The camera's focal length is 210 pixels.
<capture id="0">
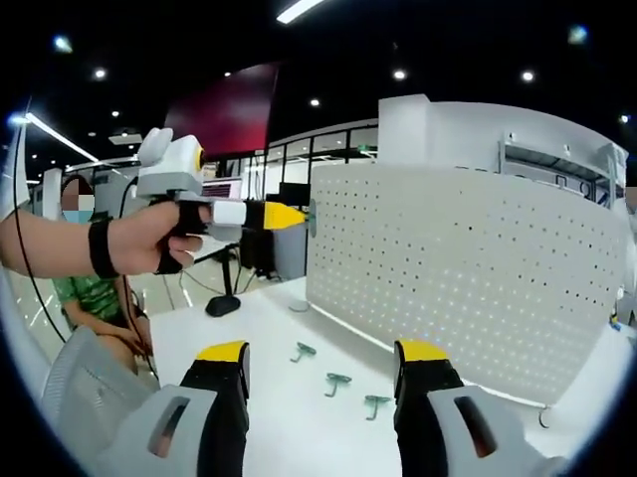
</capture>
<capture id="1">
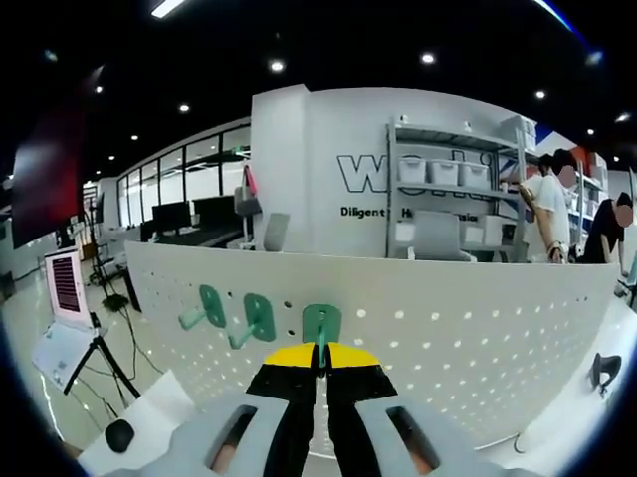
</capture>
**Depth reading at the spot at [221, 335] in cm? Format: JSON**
{"result_cm": 17.6}

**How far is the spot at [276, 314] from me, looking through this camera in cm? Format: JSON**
{"result_cm": 14.9}

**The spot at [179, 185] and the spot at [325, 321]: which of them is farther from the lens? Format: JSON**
{"result": "spot at [179, 185]"}

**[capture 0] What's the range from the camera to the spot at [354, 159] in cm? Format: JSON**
{"result_cm": 371.0}

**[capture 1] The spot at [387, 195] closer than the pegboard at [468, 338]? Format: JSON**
{"result": false}

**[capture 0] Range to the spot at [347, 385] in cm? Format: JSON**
{"result_cm": 30.5}

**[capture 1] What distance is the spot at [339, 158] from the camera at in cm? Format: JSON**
{"result_cm": 236.1}

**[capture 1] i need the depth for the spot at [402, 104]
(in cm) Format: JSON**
{"result_cm": 200.5}

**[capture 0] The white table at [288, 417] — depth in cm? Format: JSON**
{"result_cm": 23.0}

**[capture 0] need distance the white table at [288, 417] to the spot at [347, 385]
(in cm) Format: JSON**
{"result_cm": 12.1}

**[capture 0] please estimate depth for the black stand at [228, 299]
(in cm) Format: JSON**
{"result_cm": 50.7}

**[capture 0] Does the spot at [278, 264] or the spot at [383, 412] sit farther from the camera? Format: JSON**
{"result": "spot at [278, 264]"}

